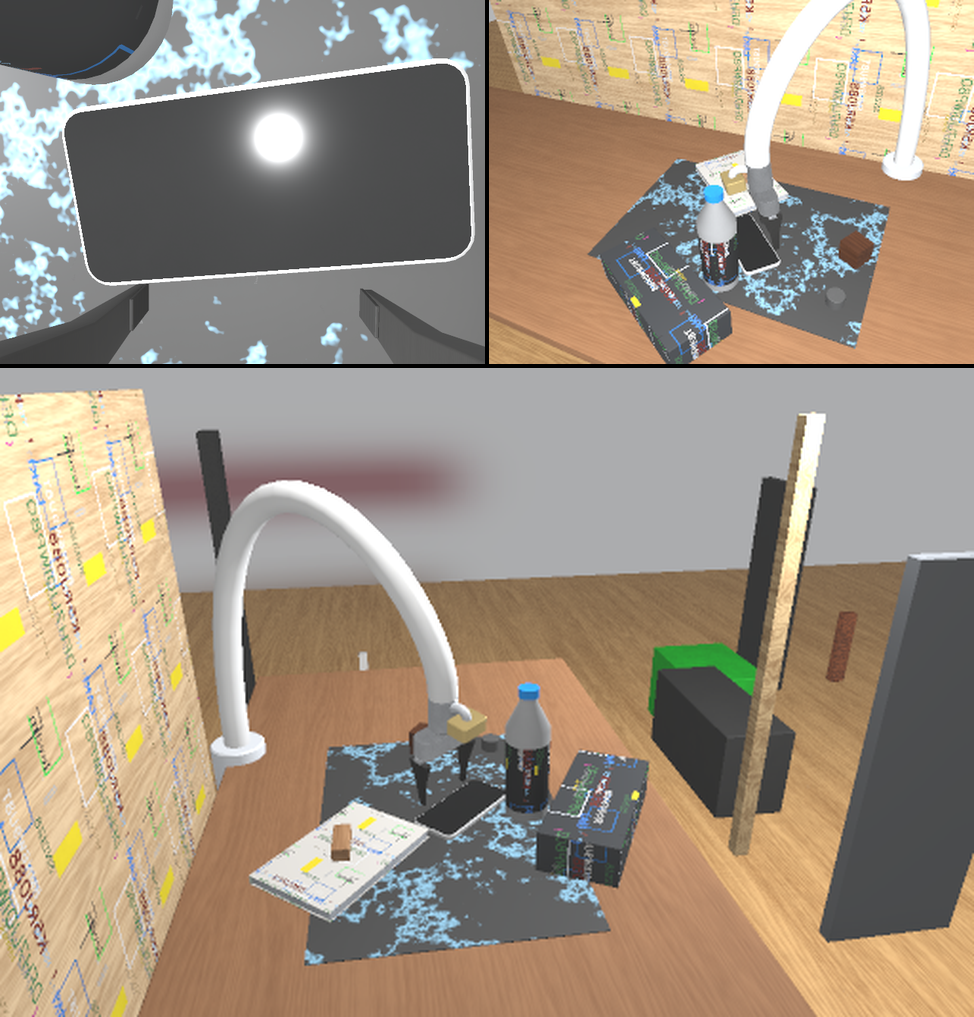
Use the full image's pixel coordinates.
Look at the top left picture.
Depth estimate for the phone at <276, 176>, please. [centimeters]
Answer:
13.0 cm.
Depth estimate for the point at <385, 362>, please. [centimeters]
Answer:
14.5 cm.
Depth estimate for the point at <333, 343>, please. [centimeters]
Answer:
14.6 cm.
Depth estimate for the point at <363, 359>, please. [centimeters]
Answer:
14.5 cm.
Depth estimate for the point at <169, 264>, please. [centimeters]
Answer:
14.0 cm.
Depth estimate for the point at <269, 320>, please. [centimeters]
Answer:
14.7 cm.
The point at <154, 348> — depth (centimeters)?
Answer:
15.5 cm.
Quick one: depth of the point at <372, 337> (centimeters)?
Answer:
14.4 cm.
